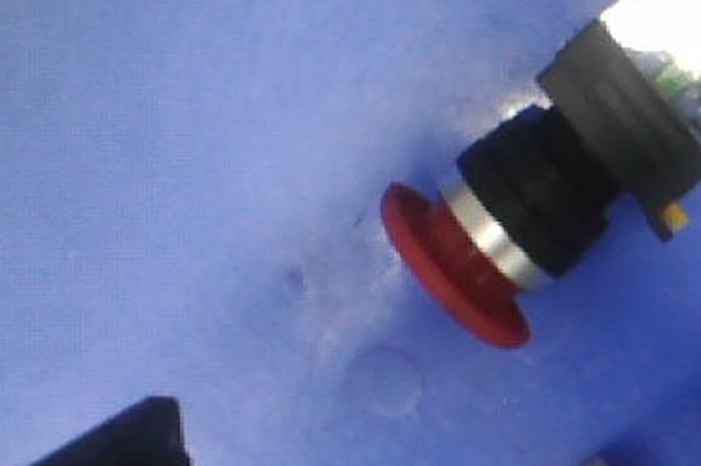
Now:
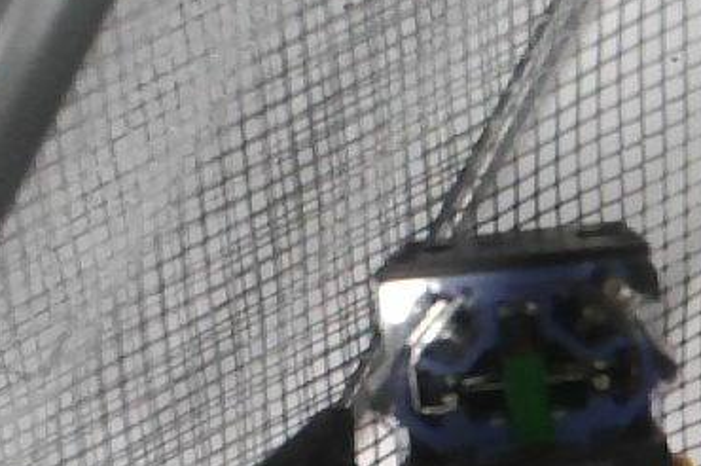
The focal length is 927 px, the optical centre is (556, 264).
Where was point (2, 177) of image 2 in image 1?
out of view
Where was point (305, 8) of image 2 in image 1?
out of view
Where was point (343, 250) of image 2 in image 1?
out of view
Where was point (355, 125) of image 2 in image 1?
out of view
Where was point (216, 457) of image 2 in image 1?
out of view
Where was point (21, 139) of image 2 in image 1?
out of view
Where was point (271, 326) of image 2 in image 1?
out of view
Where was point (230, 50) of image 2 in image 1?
out of view
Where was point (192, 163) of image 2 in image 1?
out of view
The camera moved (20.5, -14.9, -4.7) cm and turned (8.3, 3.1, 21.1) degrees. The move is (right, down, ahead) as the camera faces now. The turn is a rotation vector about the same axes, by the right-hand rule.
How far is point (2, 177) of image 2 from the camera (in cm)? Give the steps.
Same point in image 1: out of view, so can't triangulate
Depth by eye ≈ 22.1 cm
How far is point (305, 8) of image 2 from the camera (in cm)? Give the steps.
Same point in image 1: out of view, so can't triangulate
Depth by eye ≈ 21.8 cm
